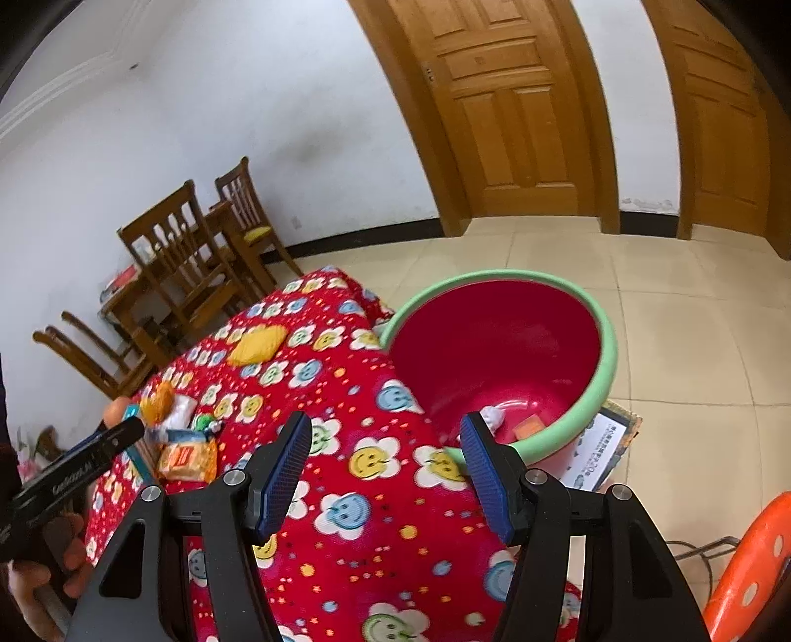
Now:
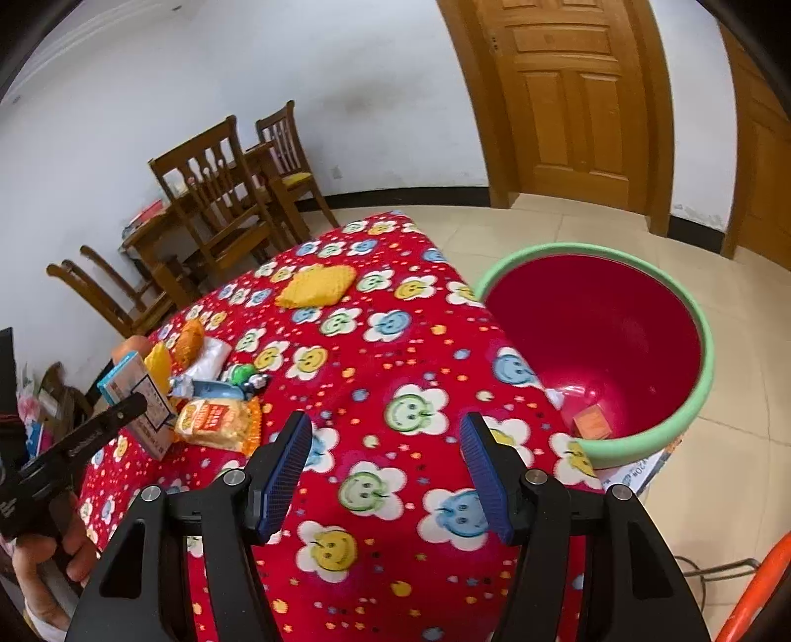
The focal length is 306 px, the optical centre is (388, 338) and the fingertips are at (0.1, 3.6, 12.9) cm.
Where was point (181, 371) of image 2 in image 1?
[159, 422]
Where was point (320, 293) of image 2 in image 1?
[258, 351]
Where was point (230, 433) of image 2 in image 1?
[195, 467]
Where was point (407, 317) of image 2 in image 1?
[319, 364]
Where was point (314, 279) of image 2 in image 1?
[256, 339]
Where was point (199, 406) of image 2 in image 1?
[173, 449]
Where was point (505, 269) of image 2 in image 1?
[413, 308]
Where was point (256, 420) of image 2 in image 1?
[214, 455]
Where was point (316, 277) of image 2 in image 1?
[257, 337]
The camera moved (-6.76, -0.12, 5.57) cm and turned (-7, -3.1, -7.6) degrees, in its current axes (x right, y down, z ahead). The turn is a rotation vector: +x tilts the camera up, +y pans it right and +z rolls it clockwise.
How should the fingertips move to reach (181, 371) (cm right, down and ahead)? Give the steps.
Same point in image 1: (159, 422)
Lens distortion: too large to triangulate
Estimated depth ≈ 25.3 cm
Right of the camera ≈ -20.7 cm
Down from the camera ≈ 3.3 cm
From the fingertips = (right, down, depth) - fingertips = (-20.7, 3.3, 25.3) - (0.1, 3.6, 12.9) = (-20.8, -0.3, 12.4) cm
Between the fingers? no
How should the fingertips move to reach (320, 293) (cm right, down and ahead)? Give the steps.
Same point in image 1: (258, 351)
Lens distortion: too large to triangulate
Estimated depth ≈ 29.1 cm
Right of the camera ≈ -6.7 cm
Down from the camera ≈ -4.4 cm
From the fingertips = (right, down, depth) - fingertips = (-6.7, -4.4, 29.1) - (0.1, 3.6, 12.9) = (-6.8, -8.0, 16.2) cm
Between the fingers? no
